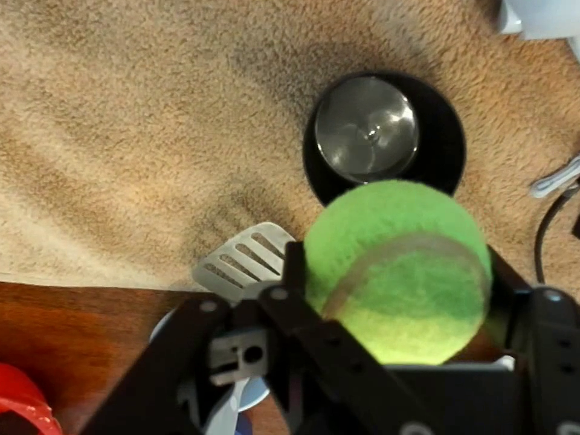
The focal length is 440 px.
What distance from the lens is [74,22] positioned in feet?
0.712

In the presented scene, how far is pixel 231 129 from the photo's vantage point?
0.248 m

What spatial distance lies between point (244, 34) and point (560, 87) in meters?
0.178

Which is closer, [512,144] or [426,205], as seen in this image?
[426,205]

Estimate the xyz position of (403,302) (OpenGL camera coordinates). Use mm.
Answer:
(34, -26, -132)

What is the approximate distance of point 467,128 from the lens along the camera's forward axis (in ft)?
0.837

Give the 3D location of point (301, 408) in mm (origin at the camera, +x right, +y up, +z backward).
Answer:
(3, -45, -103)

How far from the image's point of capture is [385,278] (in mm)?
129

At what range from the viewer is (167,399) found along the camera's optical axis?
8.4 cm

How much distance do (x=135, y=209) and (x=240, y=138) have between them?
0.078 metres

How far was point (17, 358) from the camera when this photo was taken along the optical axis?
1.063 ft

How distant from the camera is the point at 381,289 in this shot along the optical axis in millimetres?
130

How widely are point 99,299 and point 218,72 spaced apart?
175mm

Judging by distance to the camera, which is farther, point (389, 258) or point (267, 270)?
point (267, 270)

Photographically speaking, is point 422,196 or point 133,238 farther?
point 133,238

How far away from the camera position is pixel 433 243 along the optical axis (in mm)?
129

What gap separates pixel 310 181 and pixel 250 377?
0.422 feet

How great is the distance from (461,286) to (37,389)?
0.311 metres

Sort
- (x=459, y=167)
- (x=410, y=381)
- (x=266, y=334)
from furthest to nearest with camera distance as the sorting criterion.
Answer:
(x=459, y=167), (x=266, y=334), (x=410, y=381)

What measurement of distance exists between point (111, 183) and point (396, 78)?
0.168 meters

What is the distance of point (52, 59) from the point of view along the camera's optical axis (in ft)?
0.734

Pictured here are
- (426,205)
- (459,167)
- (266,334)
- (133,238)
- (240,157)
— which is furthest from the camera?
(133,238)

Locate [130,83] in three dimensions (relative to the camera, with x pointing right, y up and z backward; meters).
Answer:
(-0.083, 0.070, -0.232)
